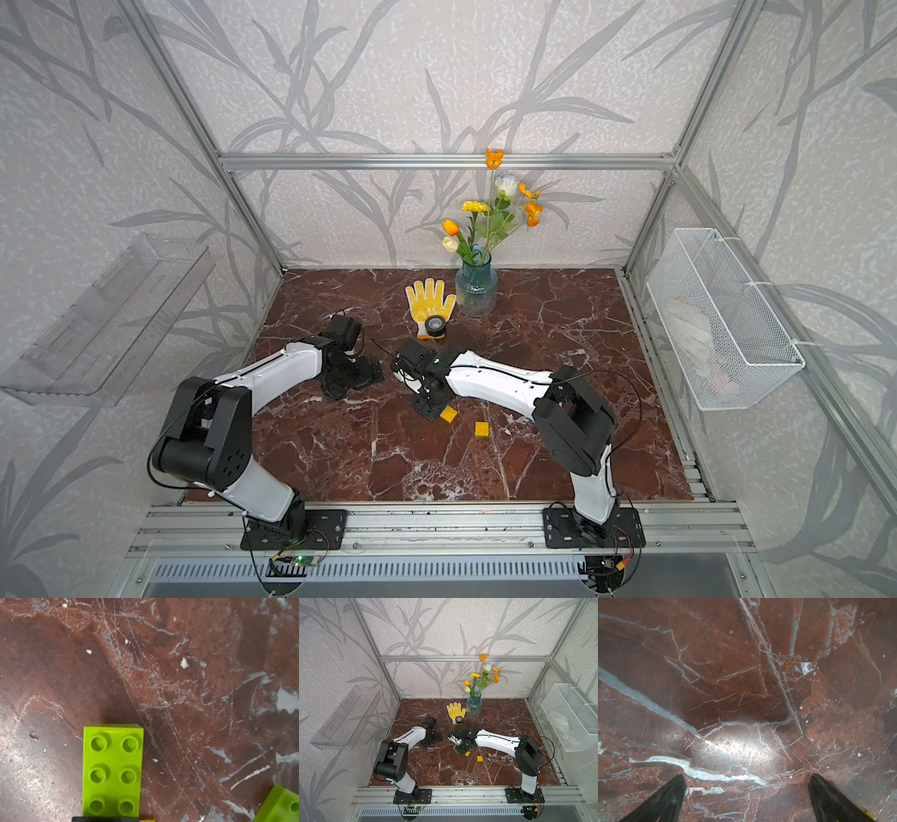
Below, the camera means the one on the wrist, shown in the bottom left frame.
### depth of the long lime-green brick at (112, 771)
Around 10.6 cm.

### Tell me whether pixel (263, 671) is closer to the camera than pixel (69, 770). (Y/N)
N.

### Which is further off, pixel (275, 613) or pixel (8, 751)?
Pixel (275, 613).

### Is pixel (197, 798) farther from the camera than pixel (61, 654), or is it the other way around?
Pixel (197, 798).

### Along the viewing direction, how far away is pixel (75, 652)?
Around 13.7 cm.

